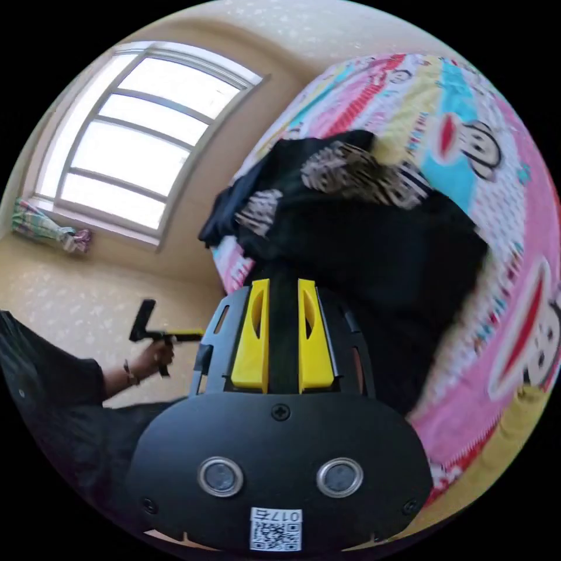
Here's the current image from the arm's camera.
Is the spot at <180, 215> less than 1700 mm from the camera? yes
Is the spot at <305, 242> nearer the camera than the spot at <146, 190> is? yes
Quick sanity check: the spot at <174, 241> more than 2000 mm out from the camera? no
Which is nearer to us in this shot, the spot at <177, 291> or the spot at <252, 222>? spot at <252, 222>
